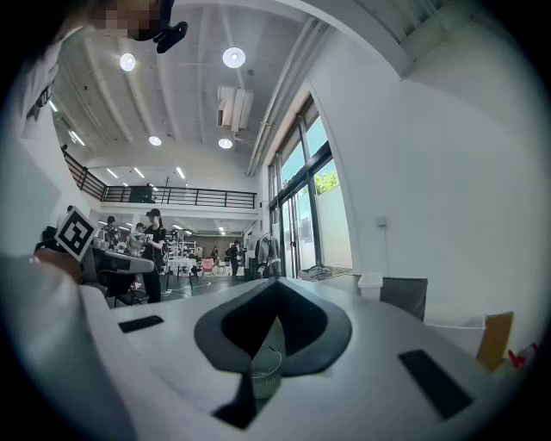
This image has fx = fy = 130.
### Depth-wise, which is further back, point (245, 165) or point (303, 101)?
Point (245, 165)

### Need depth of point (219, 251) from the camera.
Roughly 6.28m

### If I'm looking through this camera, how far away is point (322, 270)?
Roughly 1.66m

